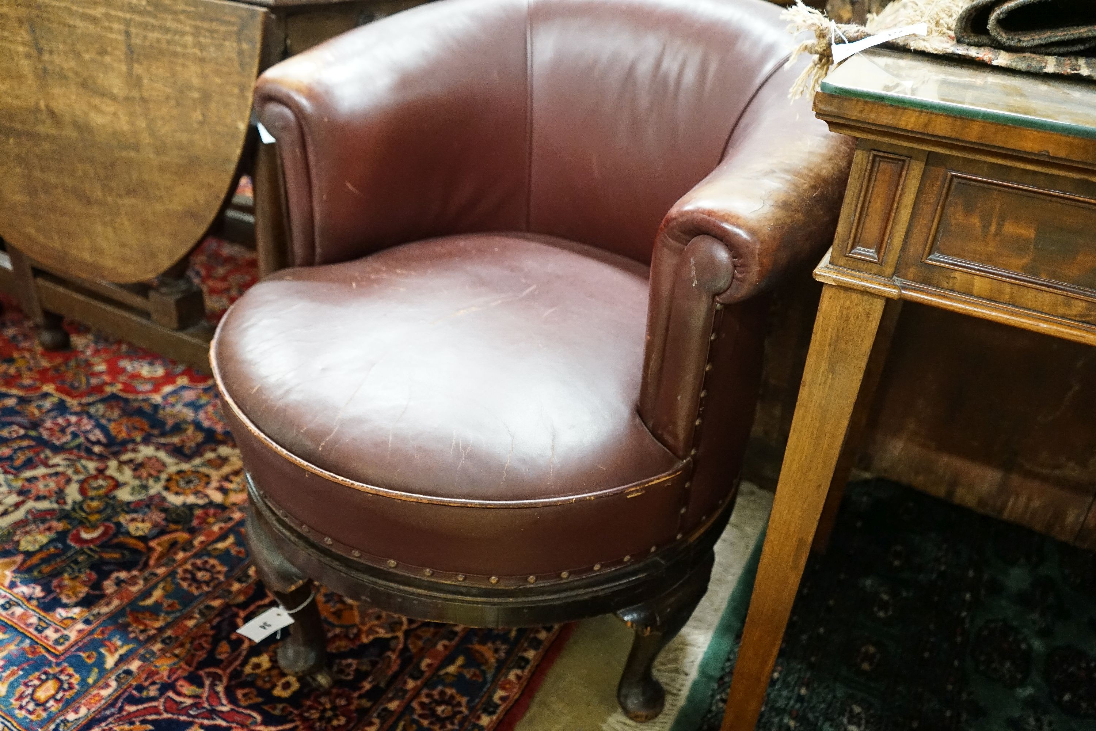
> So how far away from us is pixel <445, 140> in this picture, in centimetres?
157.7 cm
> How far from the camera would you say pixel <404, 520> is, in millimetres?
1211 mm
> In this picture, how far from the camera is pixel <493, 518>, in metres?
1.191 m
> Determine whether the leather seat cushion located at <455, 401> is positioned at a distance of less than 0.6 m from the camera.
No
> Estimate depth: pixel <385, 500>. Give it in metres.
1.200 m
